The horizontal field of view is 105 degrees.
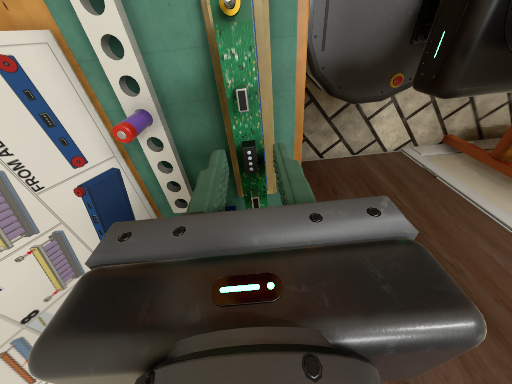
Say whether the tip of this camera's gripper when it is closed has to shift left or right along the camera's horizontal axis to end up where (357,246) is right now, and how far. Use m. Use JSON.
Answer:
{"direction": "right", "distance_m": 0.036}

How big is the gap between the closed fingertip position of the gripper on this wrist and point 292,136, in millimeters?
124

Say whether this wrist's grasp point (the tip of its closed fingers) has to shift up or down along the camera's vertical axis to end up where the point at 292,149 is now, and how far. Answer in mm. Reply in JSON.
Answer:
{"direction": "up", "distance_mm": 31}

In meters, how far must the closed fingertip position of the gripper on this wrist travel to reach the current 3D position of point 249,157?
0.006

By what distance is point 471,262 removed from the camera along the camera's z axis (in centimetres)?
63.1

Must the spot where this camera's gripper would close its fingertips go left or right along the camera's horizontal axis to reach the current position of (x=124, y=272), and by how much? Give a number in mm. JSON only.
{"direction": "left", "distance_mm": 36}

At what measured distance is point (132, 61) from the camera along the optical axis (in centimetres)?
19.5

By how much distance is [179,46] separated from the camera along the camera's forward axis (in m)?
0.201

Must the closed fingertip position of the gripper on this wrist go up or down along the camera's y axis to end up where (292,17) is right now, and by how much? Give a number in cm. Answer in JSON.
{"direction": "up", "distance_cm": 13.9}

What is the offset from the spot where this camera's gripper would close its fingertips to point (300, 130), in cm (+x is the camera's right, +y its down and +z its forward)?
(6.4, -5.3, 10.1)

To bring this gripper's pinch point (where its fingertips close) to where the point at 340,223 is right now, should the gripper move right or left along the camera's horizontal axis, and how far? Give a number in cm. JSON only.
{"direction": "right", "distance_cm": 3.4}

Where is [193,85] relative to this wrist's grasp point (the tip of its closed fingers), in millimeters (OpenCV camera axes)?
(-65, -91, 61)

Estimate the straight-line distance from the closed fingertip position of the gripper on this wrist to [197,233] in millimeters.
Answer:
101

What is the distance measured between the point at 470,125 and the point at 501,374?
4.089 feet

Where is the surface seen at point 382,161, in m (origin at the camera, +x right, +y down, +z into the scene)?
(0.723, -0.174, 1.134)

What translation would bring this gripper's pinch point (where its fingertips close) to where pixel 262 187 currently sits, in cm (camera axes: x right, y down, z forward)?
(1.1, 2.4, 2.9)

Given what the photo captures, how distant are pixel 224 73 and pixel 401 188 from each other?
1.076m

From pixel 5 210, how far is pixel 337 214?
292 mm

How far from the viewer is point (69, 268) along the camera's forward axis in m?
0.245

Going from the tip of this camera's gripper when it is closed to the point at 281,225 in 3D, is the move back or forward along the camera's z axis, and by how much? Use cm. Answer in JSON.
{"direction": "back", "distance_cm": 9.1}
